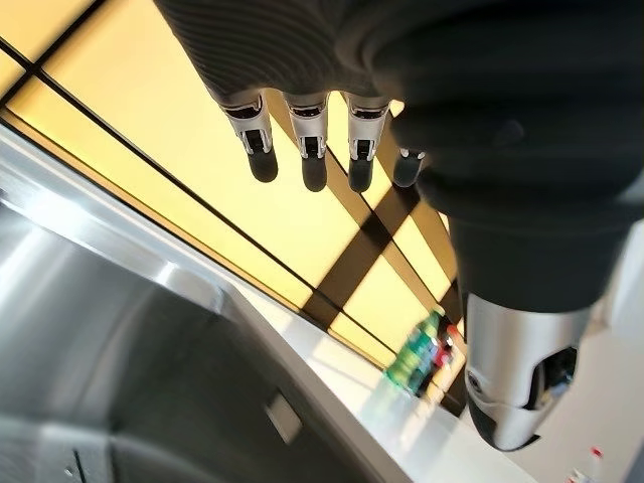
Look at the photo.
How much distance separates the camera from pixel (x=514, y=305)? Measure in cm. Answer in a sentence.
The z-distance from the camera to pixel (x=514, y=305) is 7.1 cm.
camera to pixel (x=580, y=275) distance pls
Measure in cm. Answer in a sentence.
Pixel (x=580, y=275) has a depth from the camera of 6.3 cm.
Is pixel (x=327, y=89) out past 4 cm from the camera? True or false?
True
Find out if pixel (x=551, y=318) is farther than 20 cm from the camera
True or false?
False
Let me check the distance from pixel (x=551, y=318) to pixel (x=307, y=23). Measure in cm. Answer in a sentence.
The real-world distance between pixel (x=551, y=318) and pixel (x=307, y=23) is approximately 8.0 cm.
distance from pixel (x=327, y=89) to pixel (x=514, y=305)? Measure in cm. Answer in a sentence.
Measured in 3D, the distance from pixel (x=327, y=89) to pixel (x=514, y=305) is 7.0 cm.
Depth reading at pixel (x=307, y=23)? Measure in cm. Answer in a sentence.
From the look of it, pixel (x=307, y=23) is 6.1 cm from the camera.
